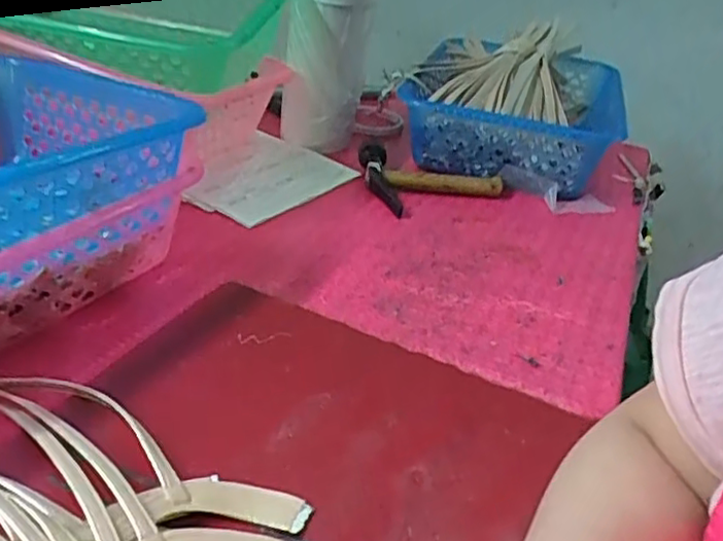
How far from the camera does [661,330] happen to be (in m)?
0.314

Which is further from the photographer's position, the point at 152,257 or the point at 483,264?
the point at 483,264

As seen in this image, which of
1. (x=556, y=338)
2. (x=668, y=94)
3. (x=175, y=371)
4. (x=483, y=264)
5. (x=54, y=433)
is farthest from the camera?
(x=668, y=94)

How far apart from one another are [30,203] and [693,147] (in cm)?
138.9

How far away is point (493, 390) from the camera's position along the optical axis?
47.8 cm

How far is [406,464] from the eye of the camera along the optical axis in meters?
0.404

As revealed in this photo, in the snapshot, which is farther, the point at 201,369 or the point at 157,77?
the point at 157,77

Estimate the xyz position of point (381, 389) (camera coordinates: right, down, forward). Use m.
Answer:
(0.013, 0.080, 0.458)

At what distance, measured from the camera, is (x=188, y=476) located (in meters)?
0.374

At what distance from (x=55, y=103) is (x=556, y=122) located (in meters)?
0.524

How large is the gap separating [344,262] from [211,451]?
26.8 cm

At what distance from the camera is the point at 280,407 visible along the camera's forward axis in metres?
0.429

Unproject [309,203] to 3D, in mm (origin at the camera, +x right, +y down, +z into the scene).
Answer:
(-55, -71, 716)

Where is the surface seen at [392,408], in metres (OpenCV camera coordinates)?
(0.020, 0.090, 0.444)

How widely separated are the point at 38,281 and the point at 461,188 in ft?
1.488

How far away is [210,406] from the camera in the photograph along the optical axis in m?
0.420

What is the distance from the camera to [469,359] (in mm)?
518

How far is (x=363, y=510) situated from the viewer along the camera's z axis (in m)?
0.371

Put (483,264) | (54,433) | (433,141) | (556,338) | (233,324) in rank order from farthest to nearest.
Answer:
(433,141) > (483,264) > (556,338) > (233,324) > (54,433)

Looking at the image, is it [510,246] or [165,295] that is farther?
[510,246]

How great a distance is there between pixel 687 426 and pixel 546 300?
31.3 cm

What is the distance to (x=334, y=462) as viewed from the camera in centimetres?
39.9

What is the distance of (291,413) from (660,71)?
4.364ft
